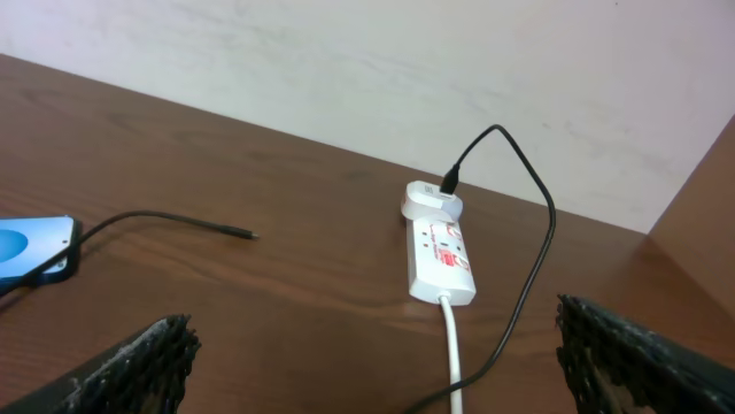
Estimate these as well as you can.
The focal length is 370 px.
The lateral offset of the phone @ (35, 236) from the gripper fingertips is 10.0 inches to the left.
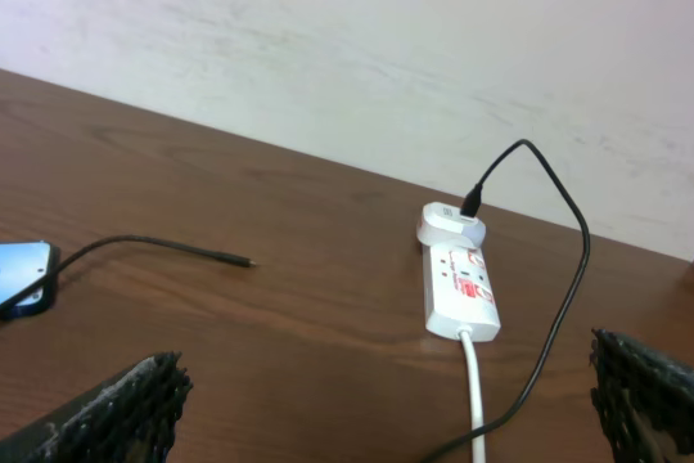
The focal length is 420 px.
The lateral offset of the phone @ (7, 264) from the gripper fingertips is 10.0 inches to the left.
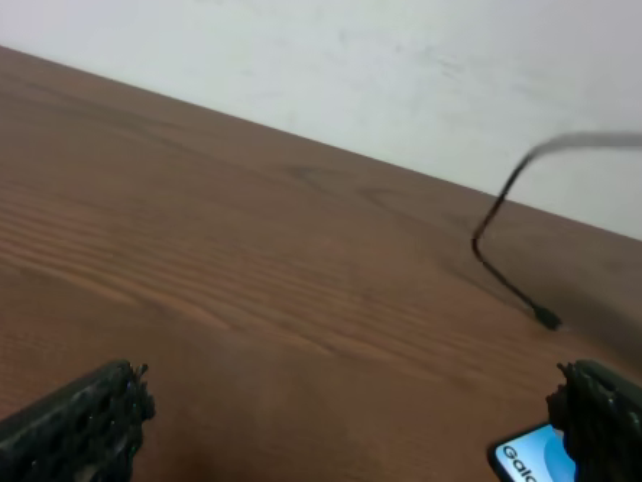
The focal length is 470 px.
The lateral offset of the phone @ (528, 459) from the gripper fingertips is 4.4 inches to the right.
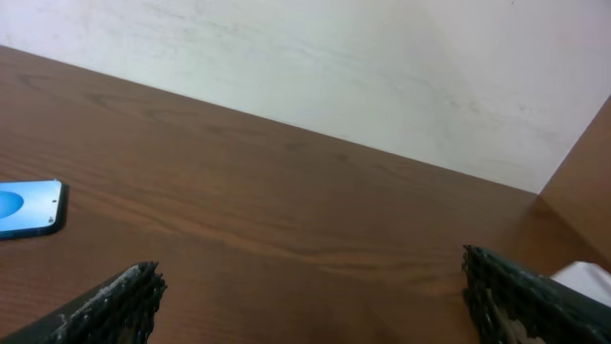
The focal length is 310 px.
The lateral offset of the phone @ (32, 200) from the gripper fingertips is 9.8 inches to the left.
